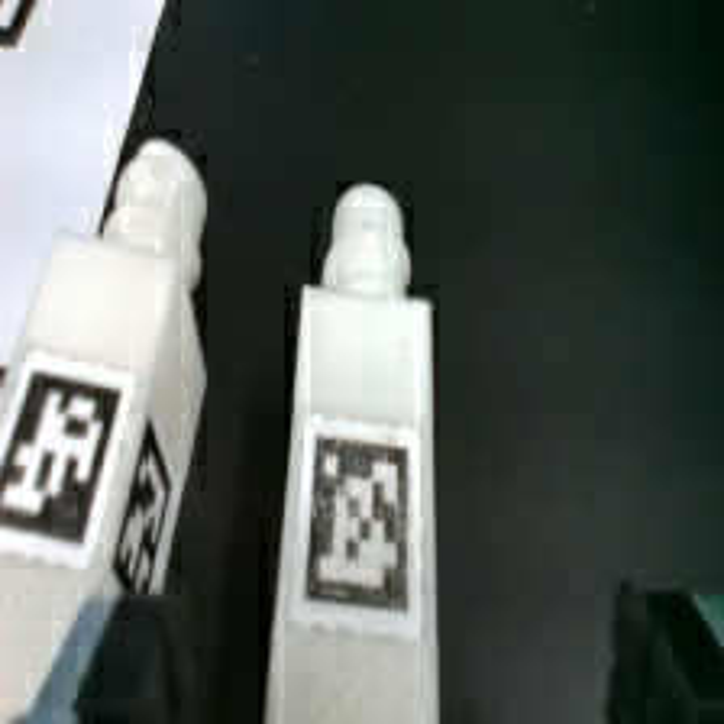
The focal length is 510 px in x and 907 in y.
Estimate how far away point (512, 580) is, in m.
0.13
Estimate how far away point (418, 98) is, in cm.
19.1
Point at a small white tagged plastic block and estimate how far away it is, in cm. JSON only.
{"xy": [357, 622], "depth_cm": 9.3}
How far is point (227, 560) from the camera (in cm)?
12.9
